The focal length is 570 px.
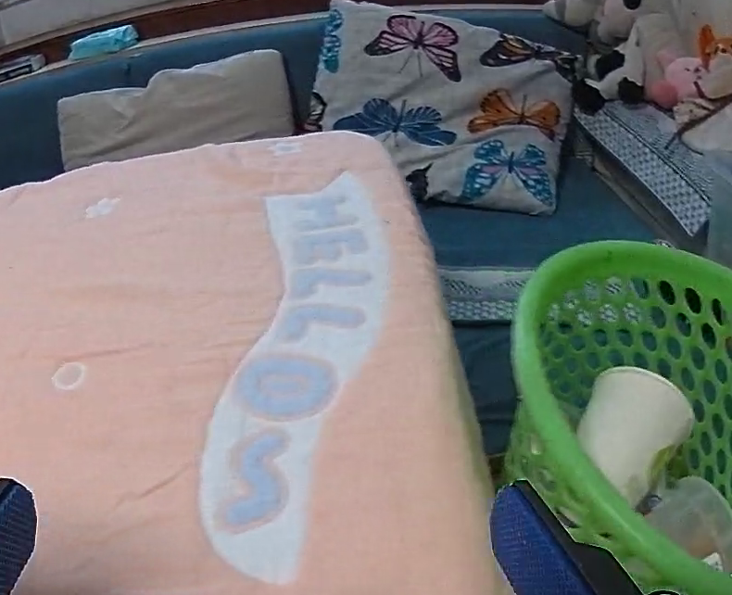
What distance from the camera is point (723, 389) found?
1.220 ft

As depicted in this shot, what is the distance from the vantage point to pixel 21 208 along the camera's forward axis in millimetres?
578

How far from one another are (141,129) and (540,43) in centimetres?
97.0

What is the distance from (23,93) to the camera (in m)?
1.24

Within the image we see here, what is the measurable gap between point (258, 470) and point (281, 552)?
0.163 feet

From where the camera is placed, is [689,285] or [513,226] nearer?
[689,285]

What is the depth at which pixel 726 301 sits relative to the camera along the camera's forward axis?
0.36 metres

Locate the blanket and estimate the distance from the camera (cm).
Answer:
(110, 376), 32.7 cm

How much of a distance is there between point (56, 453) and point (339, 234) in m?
0.27

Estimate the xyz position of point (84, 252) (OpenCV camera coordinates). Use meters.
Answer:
(-0.250, -0.043, 0.468)

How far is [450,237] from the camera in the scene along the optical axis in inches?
41.61

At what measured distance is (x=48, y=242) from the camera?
494 millimetres

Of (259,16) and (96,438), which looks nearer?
(96,438)

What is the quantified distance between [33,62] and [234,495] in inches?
65.44

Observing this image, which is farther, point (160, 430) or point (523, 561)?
point (160, 430)

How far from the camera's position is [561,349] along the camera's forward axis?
369mm

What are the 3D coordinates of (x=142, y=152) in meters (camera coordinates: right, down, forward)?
(-0.502, -0.340, 1.209)

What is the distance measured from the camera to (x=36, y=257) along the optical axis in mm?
472

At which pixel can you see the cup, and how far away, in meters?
(634,423), 0.303 meters
